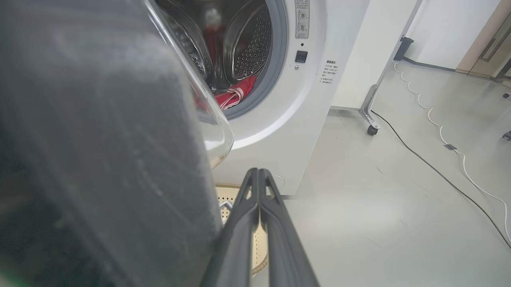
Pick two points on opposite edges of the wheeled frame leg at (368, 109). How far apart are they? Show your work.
Actual size ≈ 24.8 cm
Edge pixels: (367, 93), (370, 134)
Size in the image = √((370 − 367)² + (134 − 93)²) = 41 px
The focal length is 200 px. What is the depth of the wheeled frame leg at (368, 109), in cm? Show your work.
Depth = focal length × actual size ÷ size in the image = 200 × 24.8 ÷ 41 = 121.0 cm
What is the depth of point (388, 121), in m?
1.273
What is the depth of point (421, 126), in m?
1.299
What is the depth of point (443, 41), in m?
2.480
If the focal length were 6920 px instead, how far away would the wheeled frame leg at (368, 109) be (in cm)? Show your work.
Depth = focal length × actual size ÷ size in the image = 6920 × 24.8 ÷ 41 = 4185.8 cm
